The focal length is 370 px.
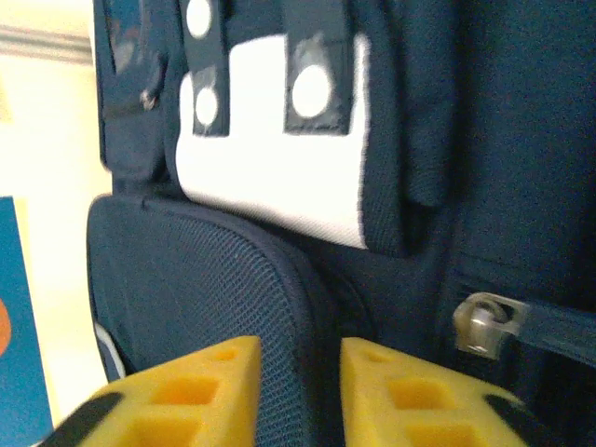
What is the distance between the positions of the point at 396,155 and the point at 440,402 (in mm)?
52

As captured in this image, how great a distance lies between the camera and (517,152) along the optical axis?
0.249 feet

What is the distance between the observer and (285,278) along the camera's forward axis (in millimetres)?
107

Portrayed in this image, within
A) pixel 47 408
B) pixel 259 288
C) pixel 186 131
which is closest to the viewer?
pixel 259 288

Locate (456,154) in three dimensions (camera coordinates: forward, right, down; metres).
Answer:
(0.084, 0.037, -0.016)

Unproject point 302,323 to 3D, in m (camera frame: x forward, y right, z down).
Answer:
(0.100, 0.002, 0.027)

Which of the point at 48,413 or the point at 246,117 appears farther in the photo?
the point at 48,413

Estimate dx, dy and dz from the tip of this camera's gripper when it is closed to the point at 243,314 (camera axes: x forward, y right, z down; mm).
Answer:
(26, -19, -4)

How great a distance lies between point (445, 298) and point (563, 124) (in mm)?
44

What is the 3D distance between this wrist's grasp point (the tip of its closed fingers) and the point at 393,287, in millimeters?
30

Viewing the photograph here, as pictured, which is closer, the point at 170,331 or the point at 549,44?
the point at 549,44

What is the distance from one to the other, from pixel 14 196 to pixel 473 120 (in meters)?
0.698

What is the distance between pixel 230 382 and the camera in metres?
0.068

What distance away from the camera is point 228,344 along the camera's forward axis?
85mm

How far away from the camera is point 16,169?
22.78 inches

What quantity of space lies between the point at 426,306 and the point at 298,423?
0.047 meters

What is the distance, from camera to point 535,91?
0.073 m

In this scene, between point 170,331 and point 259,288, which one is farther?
point 170,331

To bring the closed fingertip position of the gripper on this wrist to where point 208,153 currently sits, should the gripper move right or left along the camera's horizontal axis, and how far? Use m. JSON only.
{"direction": "left", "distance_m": 0.038}

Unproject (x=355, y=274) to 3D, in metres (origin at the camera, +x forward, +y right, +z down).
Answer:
(0.107, 0.017, 0.015)

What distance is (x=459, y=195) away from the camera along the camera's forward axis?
8.5 cm

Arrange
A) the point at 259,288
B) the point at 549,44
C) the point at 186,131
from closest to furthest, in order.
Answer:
1. the point at 549,44
2. the point at 259,288
3. the point at 186,131

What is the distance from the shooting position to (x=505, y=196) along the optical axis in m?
0.078

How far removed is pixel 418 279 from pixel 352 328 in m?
0.026

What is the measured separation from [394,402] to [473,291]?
1.33 inches

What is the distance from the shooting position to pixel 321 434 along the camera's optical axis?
9.6 cm

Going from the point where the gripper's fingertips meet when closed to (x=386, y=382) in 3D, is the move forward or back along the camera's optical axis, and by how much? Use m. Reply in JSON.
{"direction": "back", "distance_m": 0.025}
